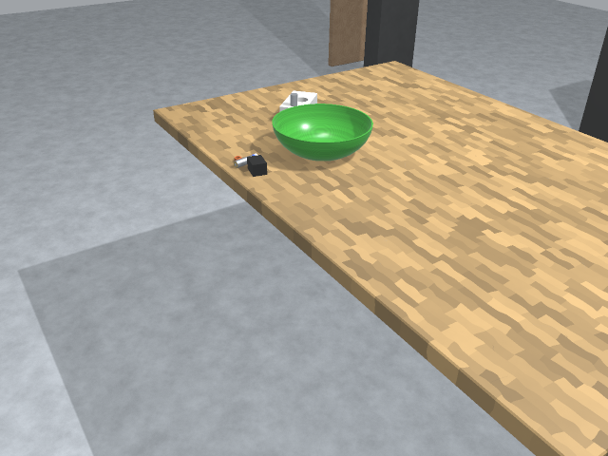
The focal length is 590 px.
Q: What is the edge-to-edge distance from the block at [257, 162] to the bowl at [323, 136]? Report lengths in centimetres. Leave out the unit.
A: 4.6
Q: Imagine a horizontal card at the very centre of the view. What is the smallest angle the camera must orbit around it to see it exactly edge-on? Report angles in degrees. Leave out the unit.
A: 32
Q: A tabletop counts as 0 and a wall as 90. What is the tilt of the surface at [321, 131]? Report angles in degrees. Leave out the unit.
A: 37
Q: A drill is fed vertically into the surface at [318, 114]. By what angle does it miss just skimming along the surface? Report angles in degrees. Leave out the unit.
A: 24
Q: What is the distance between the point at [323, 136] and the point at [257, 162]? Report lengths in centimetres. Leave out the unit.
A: 20.1
